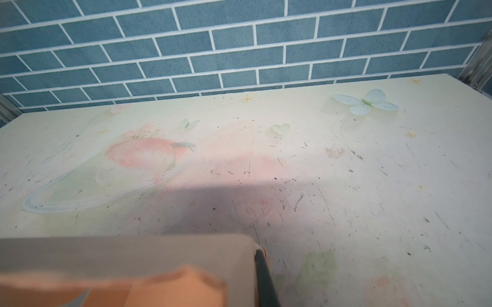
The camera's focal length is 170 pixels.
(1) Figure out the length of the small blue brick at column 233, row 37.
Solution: ~0.084 metres
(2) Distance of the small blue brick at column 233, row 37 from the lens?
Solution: ~0.370 metres
